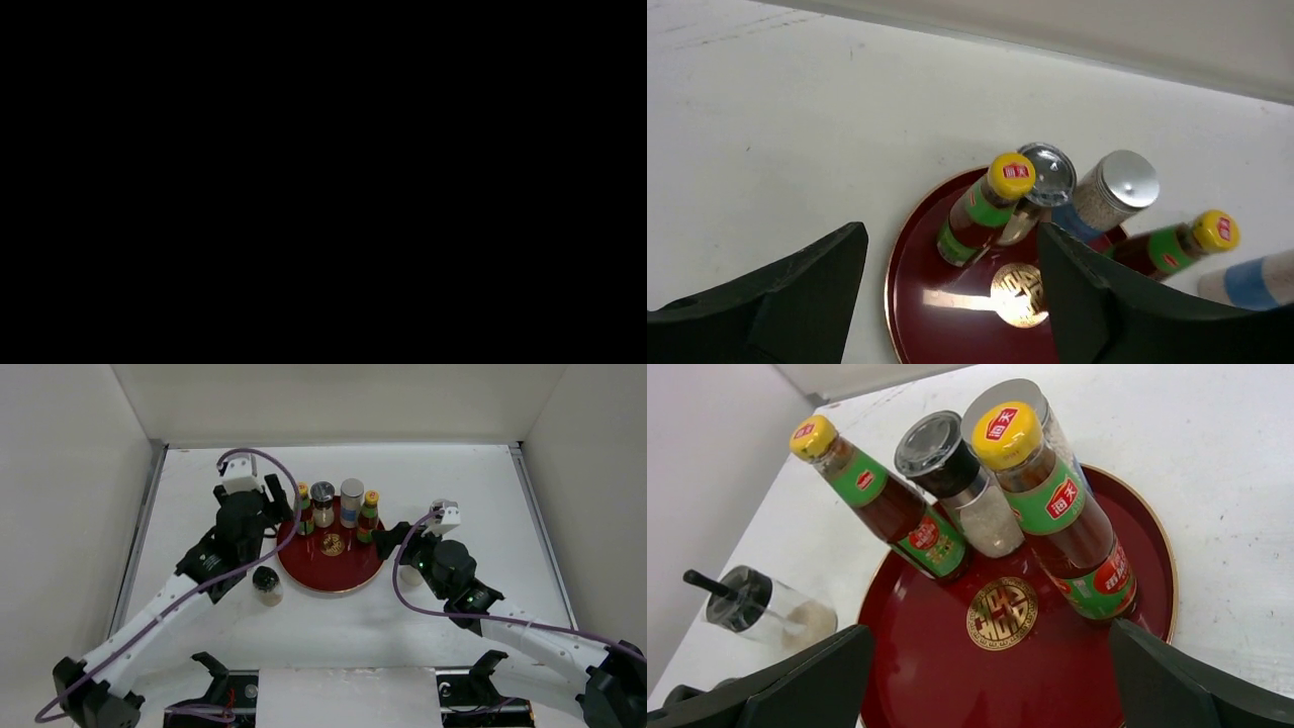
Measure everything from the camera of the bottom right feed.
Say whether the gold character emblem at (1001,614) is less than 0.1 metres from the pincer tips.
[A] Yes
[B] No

B

